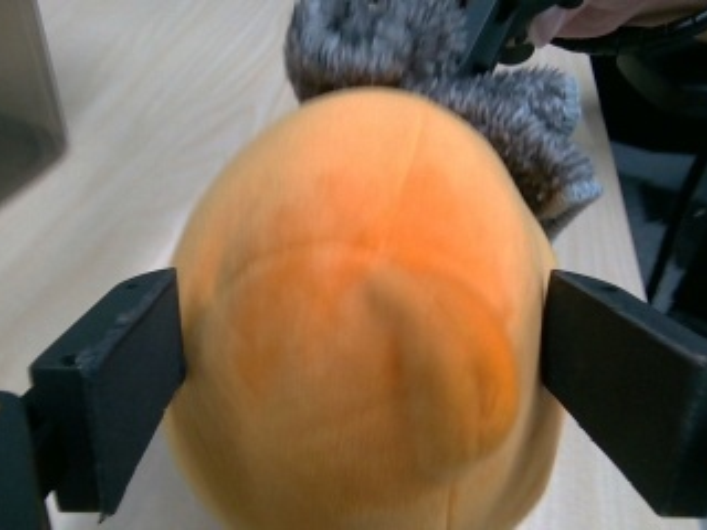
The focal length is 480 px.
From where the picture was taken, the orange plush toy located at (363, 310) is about 9 centimeters away.
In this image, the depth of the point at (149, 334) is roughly 8 centimeters.
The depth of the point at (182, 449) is 10 centimeters.
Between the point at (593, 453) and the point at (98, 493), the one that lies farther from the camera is the point at (593, 453).
